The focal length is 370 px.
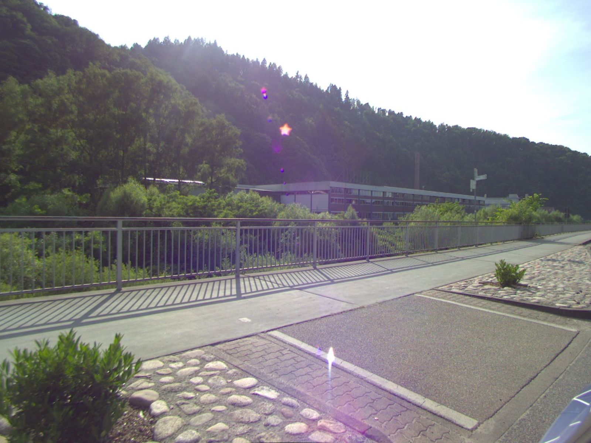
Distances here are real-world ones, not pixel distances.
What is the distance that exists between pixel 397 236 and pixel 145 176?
60871 millimetres

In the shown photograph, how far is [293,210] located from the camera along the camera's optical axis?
4345cm

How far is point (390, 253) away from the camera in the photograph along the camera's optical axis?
12037 mm

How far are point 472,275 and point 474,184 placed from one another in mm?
9916

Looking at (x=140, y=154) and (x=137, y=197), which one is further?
(x=140, y=154)

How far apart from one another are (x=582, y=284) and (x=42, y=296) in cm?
2364

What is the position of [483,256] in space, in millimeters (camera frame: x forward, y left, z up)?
(13197, -6711, -1209)

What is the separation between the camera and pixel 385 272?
904cm

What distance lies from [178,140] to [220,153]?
9.44 metres

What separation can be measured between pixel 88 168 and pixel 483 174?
54.8 metres

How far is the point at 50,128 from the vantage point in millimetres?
61091

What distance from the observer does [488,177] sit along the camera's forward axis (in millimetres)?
17355

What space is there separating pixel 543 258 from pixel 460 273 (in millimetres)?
6325

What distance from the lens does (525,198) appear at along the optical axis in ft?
87.5

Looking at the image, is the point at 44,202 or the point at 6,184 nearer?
the point at 44,202

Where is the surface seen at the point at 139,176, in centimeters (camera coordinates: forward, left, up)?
(6583, 2816, 790)

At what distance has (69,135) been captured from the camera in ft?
214

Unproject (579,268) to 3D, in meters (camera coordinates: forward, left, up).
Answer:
(10.59, -8.10, -1.28)

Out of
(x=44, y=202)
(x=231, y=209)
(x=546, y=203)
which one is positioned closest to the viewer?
(x=546, y=203)

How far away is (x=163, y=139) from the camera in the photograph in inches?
2607

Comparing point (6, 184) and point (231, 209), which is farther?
point (6, 184)

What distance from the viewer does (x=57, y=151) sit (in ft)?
190

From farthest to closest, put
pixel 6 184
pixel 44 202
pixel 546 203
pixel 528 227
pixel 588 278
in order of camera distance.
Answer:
pixel 6 184
pixel 44 202
pixel 546 203
pixel 528 227
pixel 588 278
